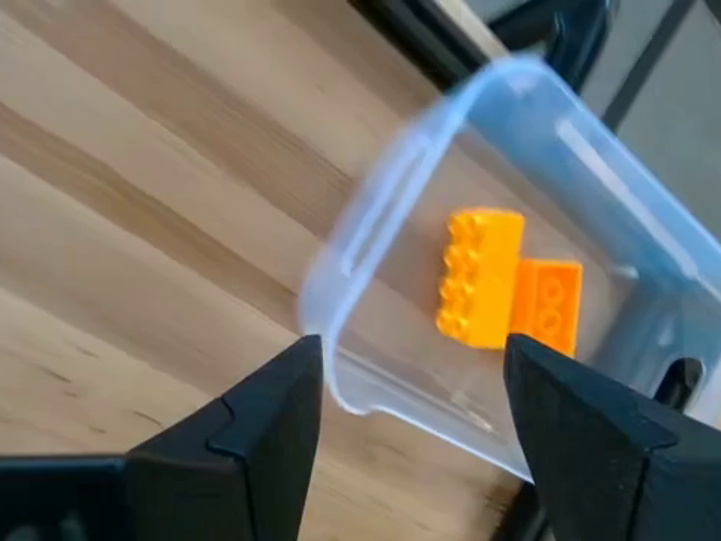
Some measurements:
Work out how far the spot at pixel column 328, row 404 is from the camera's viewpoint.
The camera is 24.5 centimeters from the spot at pixel column 328, row 404.
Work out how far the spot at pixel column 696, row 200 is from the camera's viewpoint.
The camera is 149.2 centimeters from the spot at pixel column 696, row 200.
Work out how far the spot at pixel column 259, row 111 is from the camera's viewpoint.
The camera is 21.7 centimeters from the spot at pixel column 259, row 111.
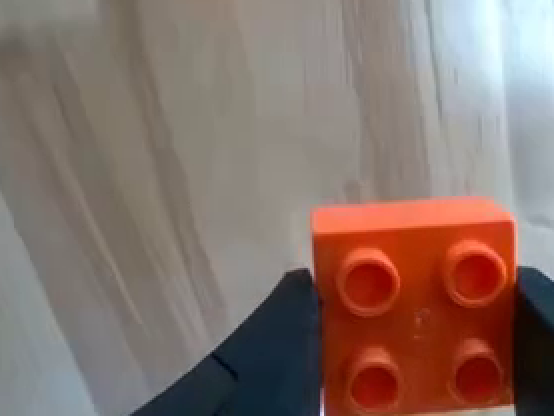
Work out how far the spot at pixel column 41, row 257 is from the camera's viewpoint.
The camera is 20.3 centimeters from the spot at pixel column 41, row 257.
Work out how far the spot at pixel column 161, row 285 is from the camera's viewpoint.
The camera is 22.8 centimeters from the spot at pixel column 161, row 285.
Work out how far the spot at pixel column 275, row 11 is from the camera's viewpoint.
The camera is 22.7 centimeters from the spot at pixel column 275, row 11.
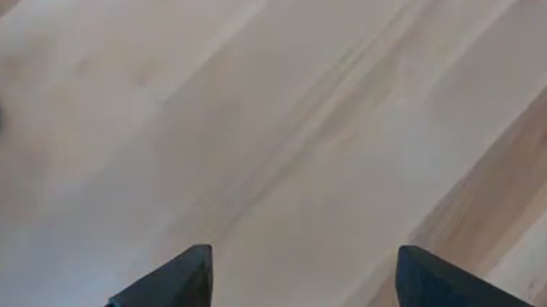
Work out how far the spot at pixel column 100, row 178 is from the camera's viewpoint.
The camera is 23.3 centimeters from the spot at pixel column 100, row 178.
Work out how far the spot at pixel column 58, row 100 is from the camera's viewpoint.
The camera is 23.7 centimeters from the spot at pixel column 58, row 100.
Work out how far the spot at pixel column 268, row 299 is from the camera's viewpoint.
The camera is 23.0 centimeters from the spot at pixel column 268, row 299.
